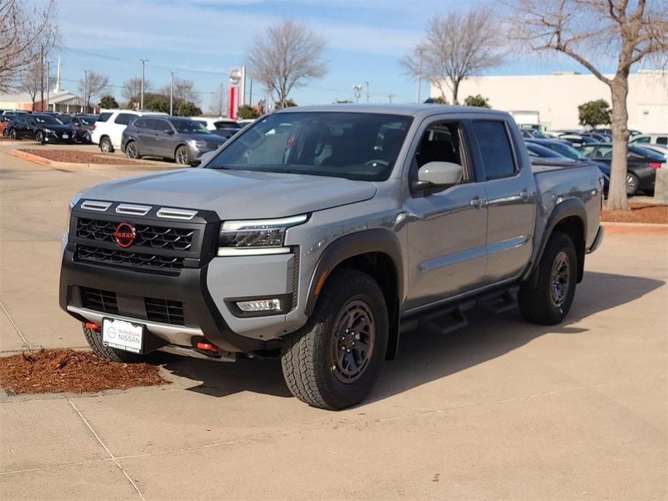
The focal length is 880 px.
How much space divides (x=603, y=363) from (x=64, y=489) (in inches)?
175

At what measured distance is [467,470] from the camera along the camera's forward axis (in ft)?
15.5

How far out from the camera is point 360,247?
214 inches

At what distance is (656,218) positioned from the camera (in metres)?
17.0

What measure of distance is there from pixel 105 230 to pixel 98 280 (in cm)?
30

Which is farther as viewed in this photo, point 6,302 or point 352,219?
point 6,302

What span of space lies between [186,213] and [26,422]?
1.54 metres

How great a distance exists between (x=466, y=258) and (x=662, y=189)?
14.4m

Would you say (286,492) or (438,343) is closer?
(286,492)

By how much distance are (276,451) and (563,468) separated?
1587 mm

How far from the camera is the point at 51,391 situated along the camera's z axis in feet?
18.7

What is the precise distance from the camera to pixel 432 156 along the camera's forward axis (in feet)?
21.5

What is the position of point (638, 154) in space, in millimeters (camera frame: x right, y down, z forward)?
(8023, -2537, 23141)

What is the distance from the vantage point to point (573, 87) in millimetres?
78812

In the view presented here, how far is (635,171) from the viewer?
22.5 meters

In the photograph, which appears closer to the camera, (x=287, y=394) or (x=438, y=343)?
(x=287, y=394)

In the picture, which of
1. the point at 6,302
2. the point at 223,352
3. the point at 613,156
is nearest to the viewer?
the point at 223,352

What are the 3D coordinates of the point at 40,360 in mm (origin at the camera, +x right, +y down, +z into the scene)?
(-2088, 783, 6250)

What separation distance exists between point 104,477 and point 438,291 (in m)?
2.89

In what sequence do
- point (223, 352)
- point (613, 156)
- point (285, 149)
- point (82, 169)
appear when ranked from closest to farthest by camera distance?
point (223, 352) < point (285, 149) < point (613, 156) < point (82, 169)

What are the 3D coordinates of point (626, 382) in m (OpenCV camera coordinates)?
(2.18, 0.98, 6.53)

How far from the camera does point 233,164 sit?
260 inches

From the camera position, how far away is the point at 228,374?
20.8 feet
